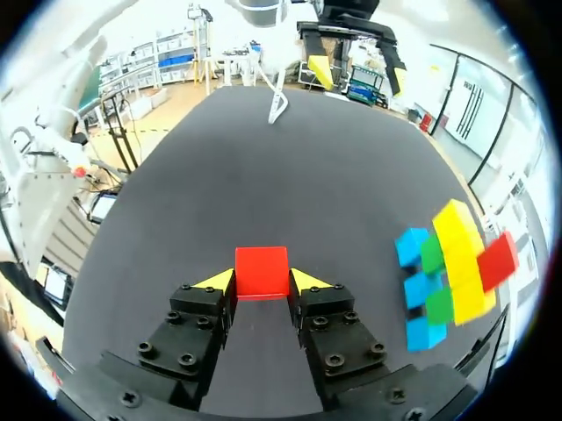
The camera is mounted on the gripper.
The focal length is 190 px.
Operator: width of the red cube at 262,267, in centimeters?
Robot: approx. 2.9 centimeters
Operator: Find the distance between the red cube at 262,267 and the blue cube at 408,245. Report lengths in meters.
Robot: approx. 0.150 meters
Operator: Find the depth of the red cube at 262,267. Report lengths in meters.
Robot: approx. 0.100 meters
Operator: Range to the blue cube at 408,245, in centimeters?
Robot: approx. 14.3 centimeters
